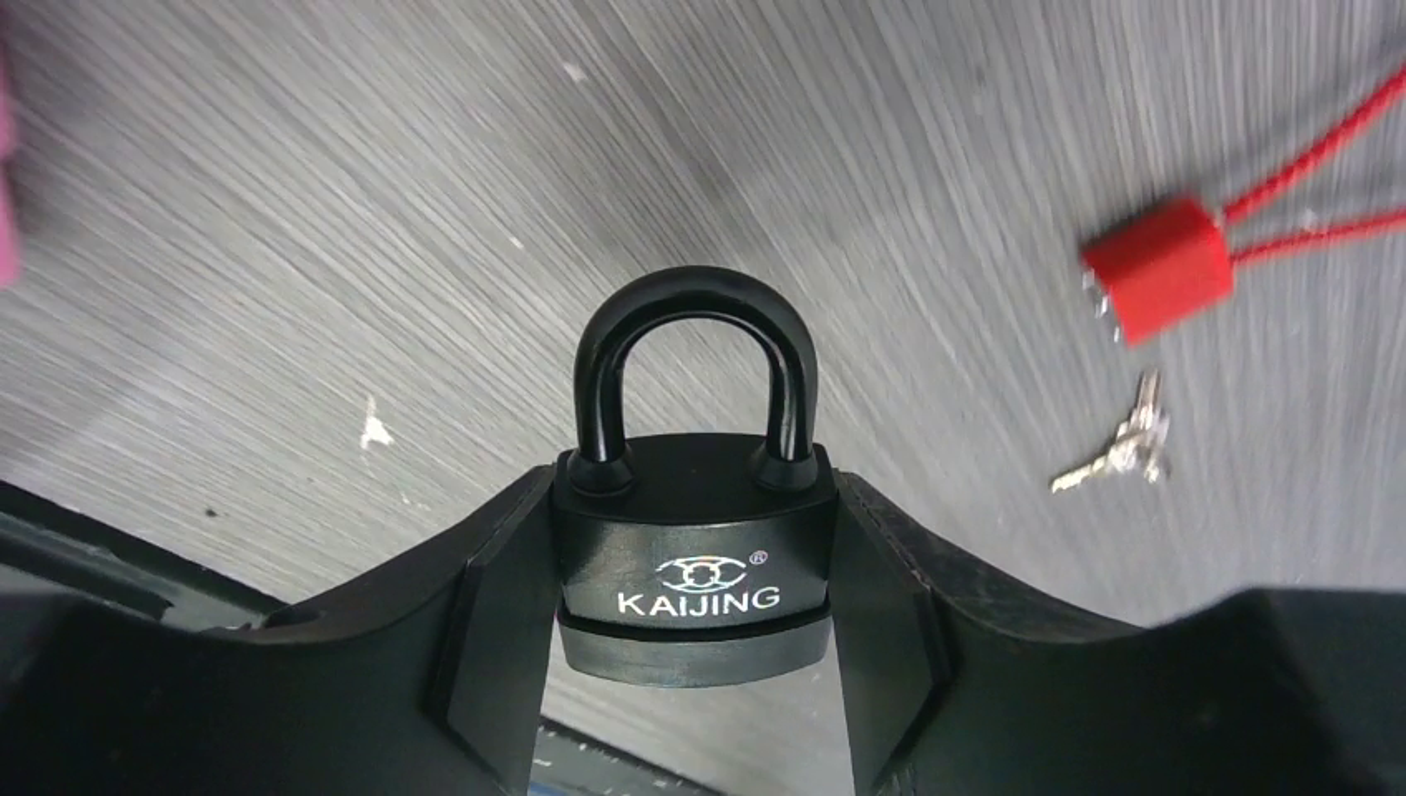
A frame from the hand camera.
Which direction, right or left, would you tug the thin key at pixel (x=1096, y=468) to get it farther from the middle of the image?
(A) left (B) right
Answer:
B
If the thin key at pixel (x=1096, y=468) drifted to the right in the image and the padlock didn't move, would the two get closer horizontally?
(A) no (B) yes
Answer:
A
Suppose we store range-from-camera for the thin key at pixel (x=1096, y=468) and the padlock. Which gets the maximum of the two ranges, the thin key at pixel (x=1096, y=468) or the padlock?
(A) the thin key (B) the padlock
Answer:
A
